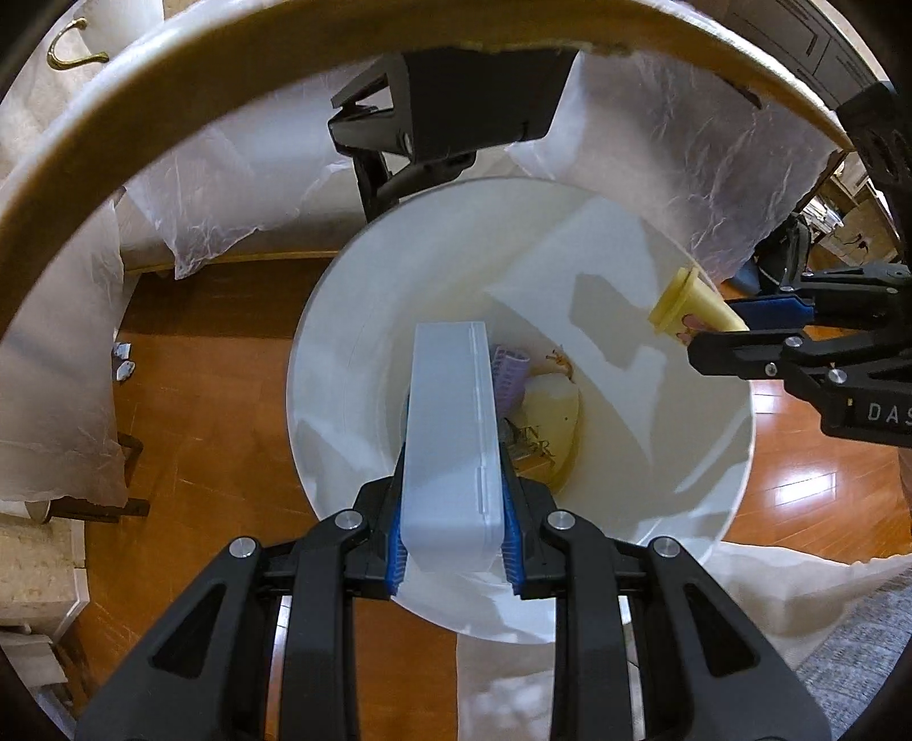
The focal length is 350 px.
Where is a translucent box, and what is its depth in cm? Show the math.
Location: (451, 434)
Opposite edges: (405, 448), (499, 448)
Size in pixels = 499 - 405 = 94 px
Physical size ≈ 2.7 cm
Depth = focal length * physical size / size in pixels = 350 * 2.7 / 94 = 10.1 cm
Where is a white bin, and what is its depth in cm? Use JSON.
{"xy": [320, 320], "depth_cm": 18.8}
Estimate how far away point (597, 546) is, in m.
0.07
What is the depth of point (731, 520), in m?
0.14
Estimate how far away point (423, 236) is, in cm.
22.0
